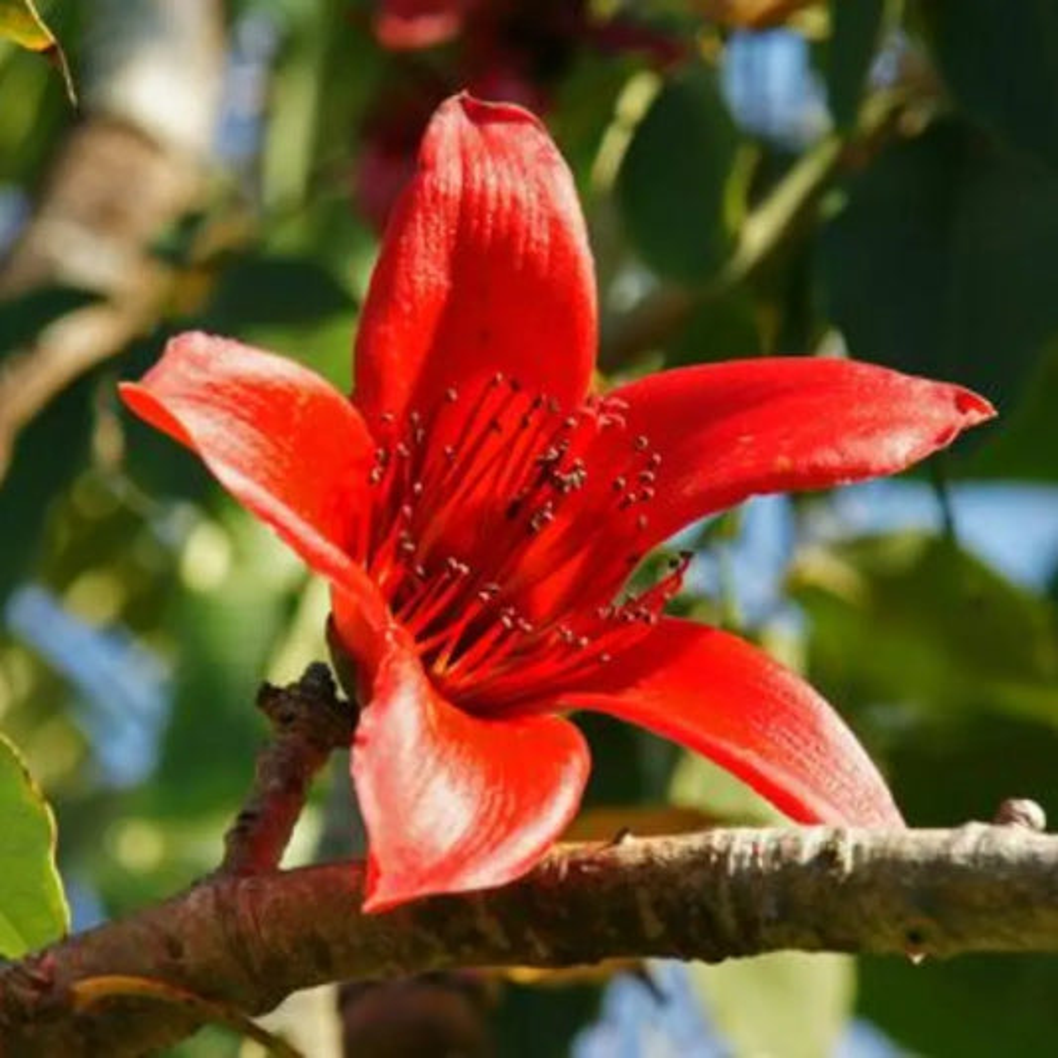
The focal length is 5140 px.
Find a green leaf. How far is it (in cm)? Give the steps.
Location: (679, 177)
Endpoints: (671, 276), (691, 68)
Size in the image = sqrt((691 - 671)**2 + (276 - 68)**2) = 209 px
Physical size ~ 3.6 cm
Distance from the camera = focal length * physical size / size in the image = 5140 * 3.6 / 209 = 88.5 cm
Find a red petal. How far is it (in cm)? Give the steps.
Location: (785, 429)
Endpoints: (634, 433), (987, 405)
Size in the image = sqrt((987 - 634)**2 + (433 - 405)**2) = 354 px
Physical size ~ 4.6 cm
Distance from the camera = focal length * physical size / size in the image = 5140 * 4.6 / 354 = 66.8 cm
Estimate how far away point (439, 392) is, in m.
0.693
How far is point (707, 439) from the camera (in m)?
0.677
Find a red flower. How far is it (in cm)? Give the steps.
Location: (529, 515)
Endpoints: (386, 241), (796, 818)
Size in the image = sqrt((796 - 386)**2 + (818 - 241)**2) = 708 px
Physical size ~ 9.3 cm
Distance from the camera = focal length * physical size / size in the image = 5140 * 9.3 / 708 = 67.5 cm
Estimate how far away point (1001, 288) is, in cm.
83.0
